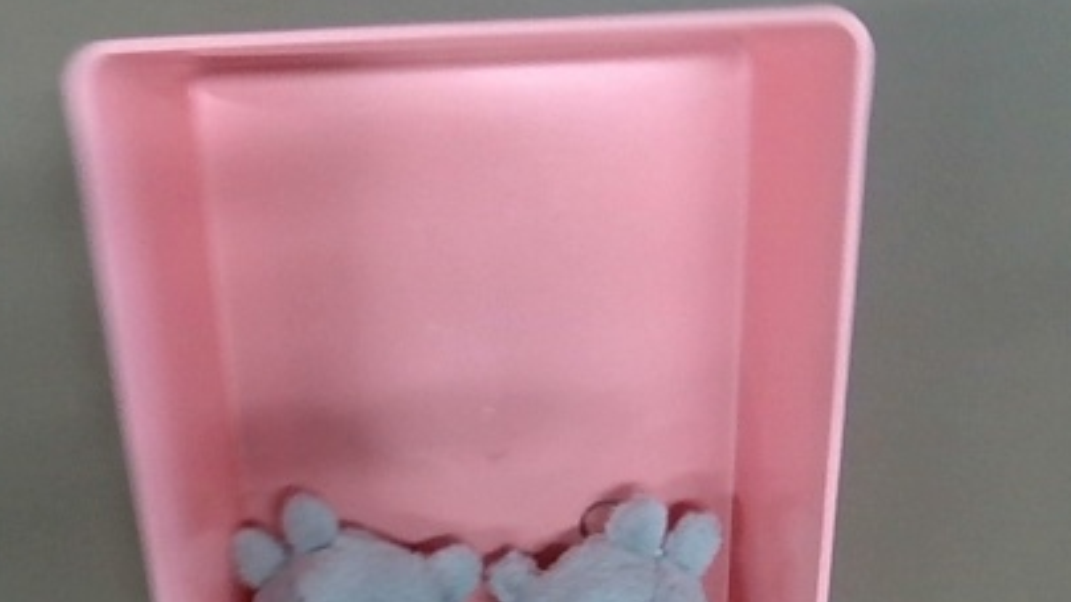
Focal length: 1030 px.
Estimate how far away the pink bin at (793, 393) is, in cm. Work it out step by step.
Actual size: about 24.3 cm
Edge pixels: (132, 466), (841, 434)
Apparent size = sqrt((841 - 132)^2 + (466 - 434)^2) = 710 px
Distance = focal length * actual size / apparent size = 1030 * 24.3 / 710 = 35.3 cm
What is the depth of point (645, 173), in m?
0.413
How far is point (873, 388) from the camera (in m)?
0.446
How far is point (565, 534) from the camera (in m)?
0.470
